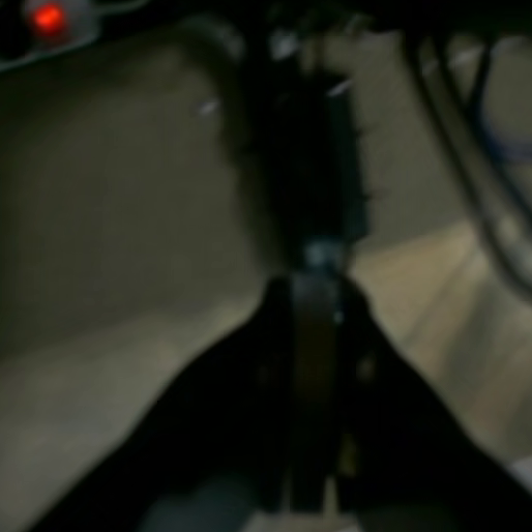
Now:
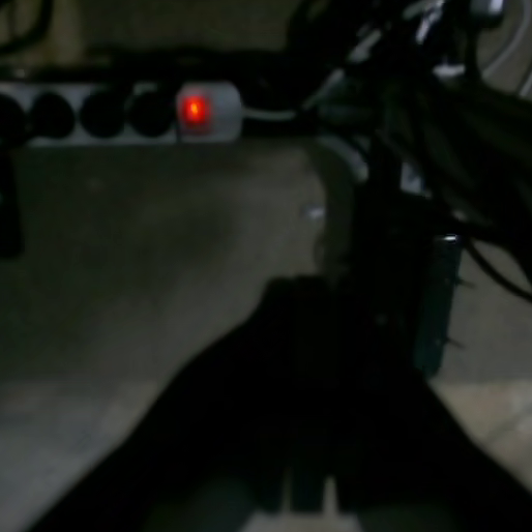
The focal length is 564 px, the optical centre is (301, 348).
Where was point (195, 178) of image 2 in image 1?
[79, 108]
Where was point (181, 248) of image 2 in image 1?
[90, 185]
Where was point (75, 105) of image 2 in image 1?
out of view
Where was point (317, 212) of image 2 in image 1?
[208, 107]
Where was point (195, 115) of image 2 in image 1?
[49, 24]
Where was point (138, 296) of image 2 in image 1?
[65, 246]
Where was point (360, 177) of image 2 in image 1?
[235, 54]
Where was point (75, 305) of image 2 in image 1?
[7, 273]
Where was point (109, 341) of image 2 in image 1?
[53, 300]
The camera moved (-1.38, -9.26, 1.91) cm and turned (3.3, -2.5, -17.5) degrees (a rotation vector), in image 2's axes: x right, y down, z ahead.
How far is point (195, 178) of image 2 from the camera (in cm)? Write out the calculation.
Same point in image 1: (79, 108)
Lens distortion: small
With the camera's turn undone = (79, 108) rotated by (-3.3, 2.5, 17.5) degrees = (186, 98)
Disparity in y = 98 - 178 = -80 px
Pixels from centre = 98 - 348 = -250 px
Depth = (focal length * move down - pixels from centre * move ahead) / disparity = (564 * (-9.26) - (-250) * 1.91) / (-80) = (-5222.64 - (-477.5)) / (-80) = -4745.14 / (-80) = 59.3 cm
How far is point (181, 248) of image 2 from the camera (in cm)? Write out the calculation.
Same point in image 1: (90, 185)
Lens distortion: small
With the camera's turn undone = (90, 185) rotated by (-3.3, 2.5, 17.5) degrees = (172, 171)
Disparity in y = 171 - 248 = -77 px
Pixels from centre = 171 - 348 = -177 px
Depth = (focal length * move down - pixels from centre * move ahead) / disparity = (564 * (-9.26) - (-177) * 1.91) / (-77) = (-5222.64 - (-338.07)) / (-77) = -4884.57 / (-77) = 63.4 cm
